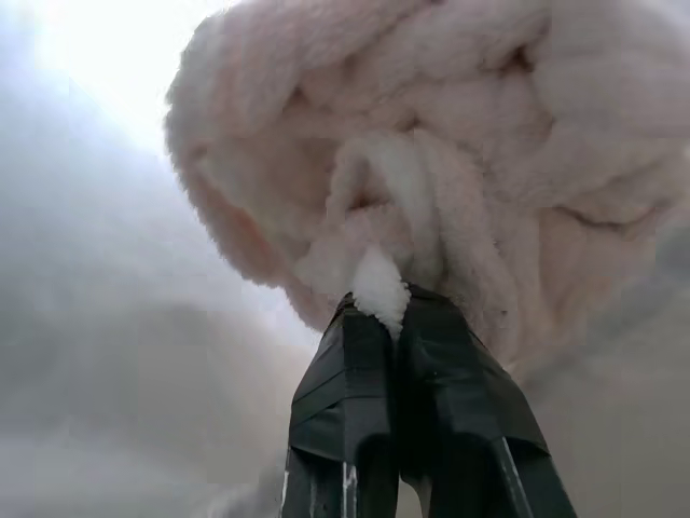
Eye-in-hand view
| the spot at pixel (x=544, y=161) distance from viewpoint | 0.08 m. |
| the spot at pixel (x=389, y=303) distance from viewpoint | 0.07 m. |
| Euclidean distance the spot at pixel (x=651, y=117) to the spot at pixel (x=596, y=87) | 0.01 m. |
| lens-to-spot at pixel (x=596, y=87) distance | 0.07 m. |
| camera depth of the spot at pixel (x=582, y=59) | 0.07 m. |
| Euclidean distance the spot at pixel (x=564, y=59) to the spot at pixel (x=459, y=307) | 0.05 m. |
